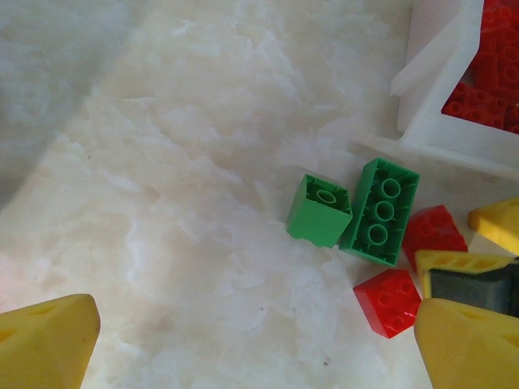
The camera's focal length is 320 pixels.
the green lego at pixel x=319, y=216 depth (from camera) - 19.2 cm.
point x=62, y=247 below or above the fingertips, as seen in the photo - Above.
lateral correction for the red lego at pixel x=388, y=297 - Right.
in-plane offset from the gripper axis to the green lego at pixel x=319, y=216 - Right 3.8 cm, down 2.3 cm.
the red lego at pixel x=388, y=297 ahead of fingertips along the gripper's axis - 7.9 cm.
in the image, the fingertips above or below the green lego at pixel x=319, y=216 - Below.
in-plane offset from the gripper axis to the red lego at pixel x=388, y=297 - Right 8.1 cm, down 6.9 cm.
